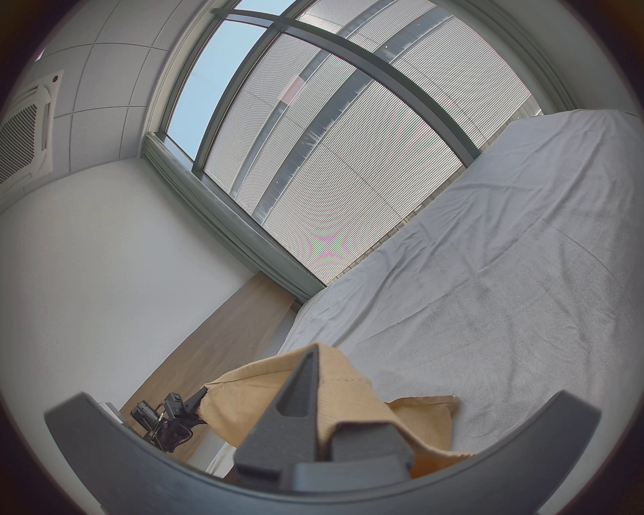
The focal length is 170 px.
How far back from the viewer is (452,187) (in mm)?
712

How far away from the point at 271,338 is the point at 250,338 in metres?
0.150

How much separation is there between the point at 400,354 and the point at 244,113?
1.736 metres

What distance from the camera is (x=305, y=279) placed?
4.455ft

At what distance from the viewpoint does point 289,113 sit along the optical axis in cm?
99.0

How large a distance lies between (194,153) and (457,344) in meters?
2.244

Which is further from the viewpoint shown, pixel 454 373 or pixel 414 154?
pixel 414 154

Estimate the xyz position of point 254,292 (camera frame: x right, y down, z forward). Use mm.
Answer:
(-518, 266, 1282)

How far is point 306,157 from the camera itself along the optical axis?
1.097 meters

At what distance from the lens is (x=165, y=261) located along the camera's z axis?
0.995 metres

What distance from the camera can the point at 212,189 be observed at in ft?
4.431

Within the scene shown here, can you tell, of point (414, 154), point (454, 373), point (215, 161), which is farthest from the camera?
point (215, 161)

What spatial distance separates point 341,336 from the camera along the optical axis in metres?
0.609

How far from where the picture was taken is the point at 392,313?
48.1 centimetres

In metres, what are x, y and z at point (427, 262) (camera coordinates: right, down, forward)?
(0.344, 0.016, 0.511)

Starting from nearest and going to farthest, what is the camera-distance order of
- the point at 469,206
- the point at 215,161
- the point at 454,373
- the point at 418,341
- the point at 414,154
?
1. the point at 454,373
2. the point at 418,341
3. the point at 469,206
4. the point at 414,154
5. the point at 215,161

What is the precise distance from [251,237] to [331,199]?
675 millimetres

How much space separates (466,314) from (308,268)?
124.8 cm

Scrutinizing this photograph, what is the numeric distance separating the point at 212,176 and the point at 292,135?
0.903m

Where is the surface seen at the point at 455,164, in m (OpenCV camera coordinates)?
(0.834, -0.578, 0.836)

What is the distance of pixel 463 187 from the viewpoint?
614 mm

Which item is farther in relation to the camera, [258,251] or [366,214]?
[258,251]

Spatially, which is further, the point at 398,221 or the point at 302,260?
the point at 302,260
